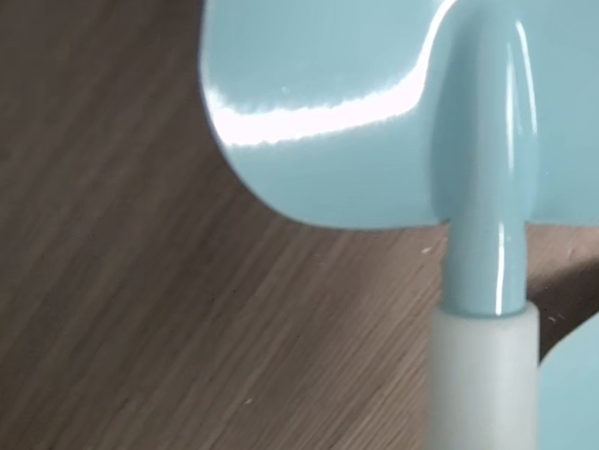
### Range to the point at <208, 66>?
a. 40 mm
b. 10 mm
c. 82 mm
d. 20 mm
c

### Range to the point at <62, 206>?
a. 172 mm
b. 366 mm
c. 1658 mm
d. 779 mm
a

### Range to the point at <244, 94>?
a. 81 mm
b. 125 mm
a

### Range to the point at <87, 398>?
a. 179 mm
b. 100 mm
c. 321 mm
a

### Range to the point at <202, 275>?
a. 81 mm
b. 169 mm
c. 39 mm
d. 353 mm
b

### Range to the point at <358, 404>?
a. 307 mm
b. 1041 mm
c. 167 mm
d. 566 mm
c

